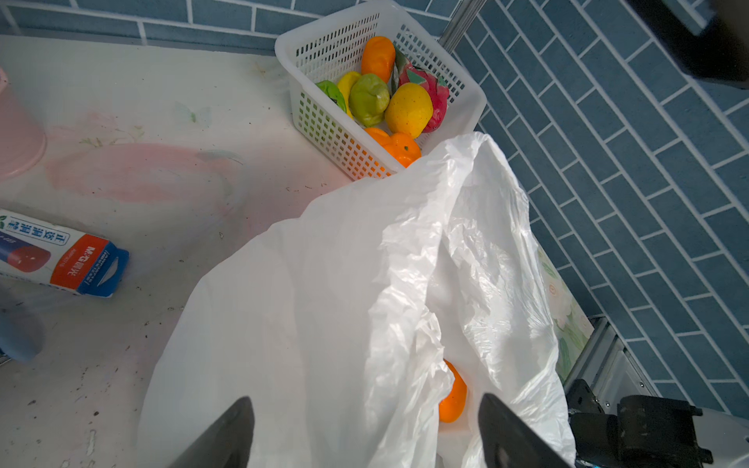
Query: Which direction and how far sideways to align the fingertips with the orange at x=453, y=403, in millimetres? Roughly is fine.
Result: Measured left/right from the fingertips, the orange at x=453, y=403 sits 95 millimetres to the right.
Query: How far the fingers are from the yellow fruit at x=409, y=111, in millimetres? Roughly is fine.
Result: The gap from the gripper tips to the yellow fruit at x=409, y=111 is around 406 millimetres.
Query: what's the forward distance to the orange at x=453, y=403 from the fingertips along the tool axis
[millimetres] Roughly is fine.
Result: The gripper's remaining advance to be level with the orange at x=453, y=403 is 121 millimetres.
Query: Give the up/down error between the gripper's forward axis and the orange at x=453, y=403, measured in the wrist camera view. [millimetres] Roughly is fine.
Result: According to the wrist camera, the orange at x=453, y=403 sits relative to the claw's center line at 179 millimetres down.
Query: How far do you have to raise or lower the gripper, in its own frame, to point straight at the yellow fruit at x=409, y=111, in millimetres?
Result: The up/down offset of the yellow fruit at x=409, y=111 from the tool axis, in the tool frame, is 85 millimetres up.
